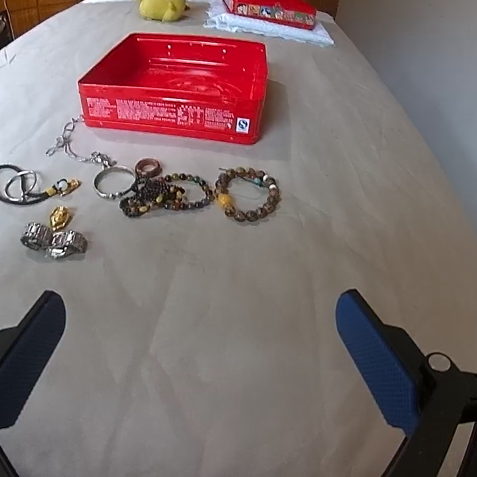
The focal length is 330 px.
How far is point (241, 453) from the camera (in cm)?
17.8
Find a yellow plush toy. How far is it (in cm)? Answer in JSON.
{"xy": [162, 1], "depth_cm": 74.0}
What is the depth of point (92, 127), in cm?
43.1
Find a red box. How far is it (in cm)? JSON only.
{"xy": [153, 95], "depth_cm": 38.4}
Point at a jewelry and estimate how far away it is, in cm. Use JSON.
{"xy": [252, 175], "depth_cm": 36.8}
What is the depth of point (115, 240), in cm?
30.2
